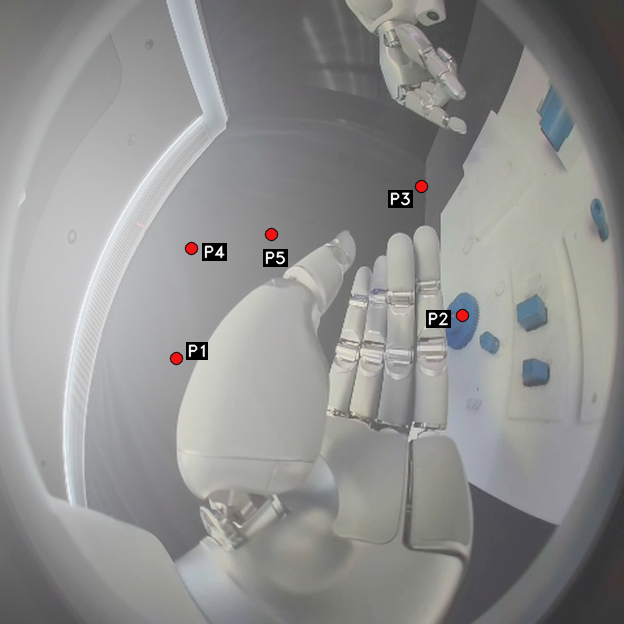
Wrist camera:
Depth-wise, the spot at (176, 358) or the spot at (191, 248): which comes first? The spot at (176, 358), I think.
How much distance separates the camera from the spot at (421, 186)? Close to 76.1 centimetres.
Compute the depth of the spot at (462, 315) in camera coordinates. Somewhere near 17.0 centimetres.
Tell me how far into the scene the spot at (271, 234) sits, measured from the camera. 69.4 centimetres, roughly.
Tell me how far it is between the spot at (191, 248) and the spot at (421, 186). roughly 121.5 centimetres
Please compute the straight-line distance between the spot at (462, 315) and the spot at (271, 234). Approximately 68.7 centimetres.
